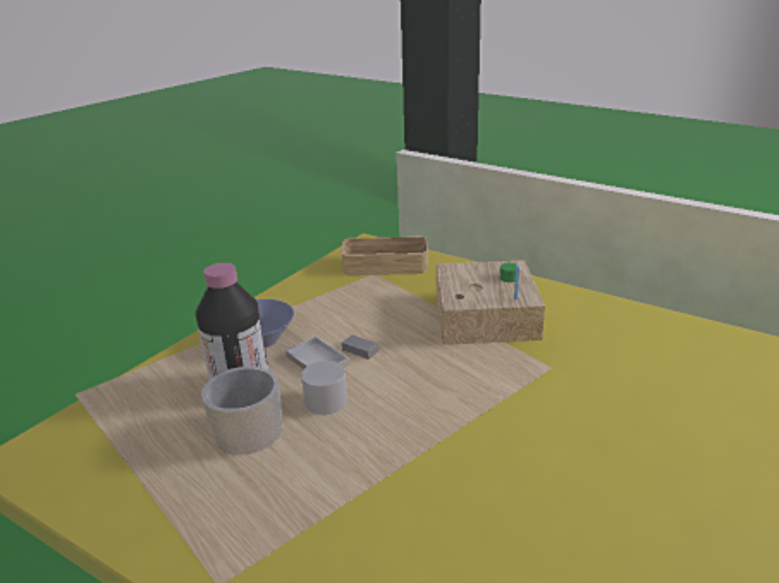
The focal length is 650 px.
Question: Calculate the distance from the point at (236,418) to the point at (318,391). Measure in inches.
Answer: 3.6

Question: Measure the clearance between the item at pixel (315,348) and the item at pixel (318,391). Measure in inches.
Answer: 0.7

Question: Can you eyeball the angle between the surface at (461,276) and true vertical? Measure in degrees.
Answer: 89

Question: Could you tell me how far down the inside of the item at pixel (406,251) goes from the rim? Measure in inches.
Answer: 1.3

